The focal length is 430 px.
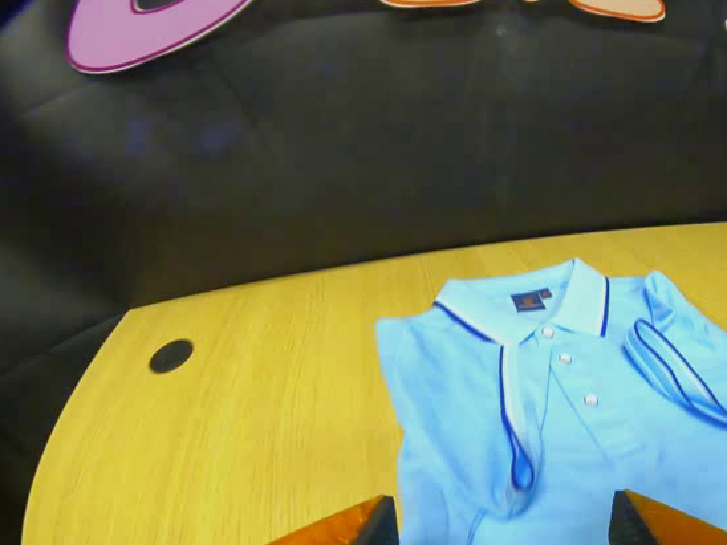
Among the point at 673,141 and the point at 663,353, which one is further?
the point at 673,141

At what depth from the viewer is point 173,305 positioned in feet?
1.724

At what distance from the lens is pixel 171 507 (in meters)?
0.234

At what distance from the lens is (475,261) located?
0.480 metres

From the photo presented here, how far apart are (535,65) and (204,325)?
1.565ft

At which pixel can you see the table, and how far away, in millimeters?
[255, 430], 291 millimeters

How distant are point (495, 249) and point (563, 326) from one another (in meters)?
0.195

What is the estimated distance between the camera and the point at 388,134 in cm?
43.1

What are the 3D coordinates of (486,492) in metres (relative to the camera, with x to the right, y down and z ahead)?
(0.060, 0.137, 0.196)

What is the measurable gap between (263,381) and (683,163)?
56.5 centimetres

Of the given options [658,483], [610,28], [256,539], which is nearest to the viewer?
[658,483]

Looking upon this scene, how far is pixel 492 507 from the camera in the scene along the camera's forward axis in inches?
7.31

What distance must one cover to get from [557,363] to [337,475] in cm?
18.3

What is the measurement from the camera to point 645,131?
0.407 m

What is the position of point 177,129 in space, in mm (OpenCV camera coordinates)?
(-222, -183, 422)

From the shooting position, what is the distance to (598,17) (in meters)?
0.342

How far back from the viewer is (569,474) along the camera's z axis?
7.50 inches

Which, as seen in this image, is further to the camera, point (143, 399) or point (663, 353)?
point (143, 399)
